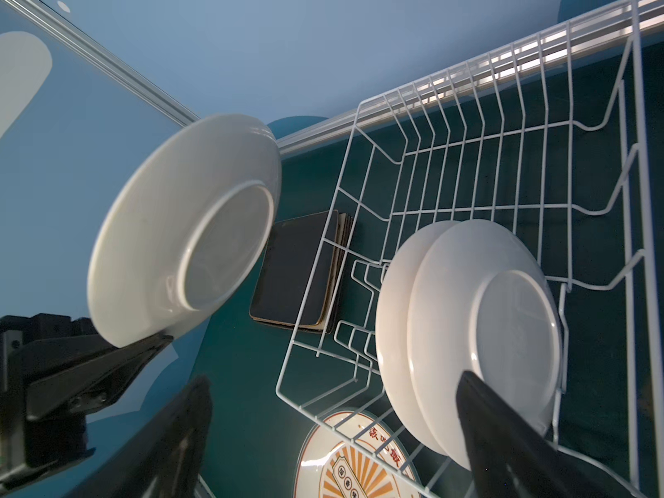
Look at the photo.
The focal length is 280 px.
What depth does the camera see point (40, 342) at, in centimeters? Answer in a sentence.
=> The distance from the camera to point (40, 342) is 19.4 cm.
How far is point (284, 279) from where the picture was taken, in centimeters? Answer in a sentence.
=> The distance between the lens and point (284, 279) is 55.9 cm.
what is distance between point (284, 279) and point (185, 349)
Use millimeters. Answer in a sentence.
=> Point (185, 349) lies at a distance from point (284, 279) of about 438 mm.
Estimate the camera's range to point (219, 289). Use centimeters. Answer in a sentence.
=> Relative to the camera, point (219, 289) sits at a depth of 22.8 cm.
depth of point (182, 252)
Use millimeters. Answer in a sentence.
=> The estimated depth of point (182, 252) from the camera is 174 mm.
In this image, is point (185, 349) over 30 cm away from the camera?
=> Yes.
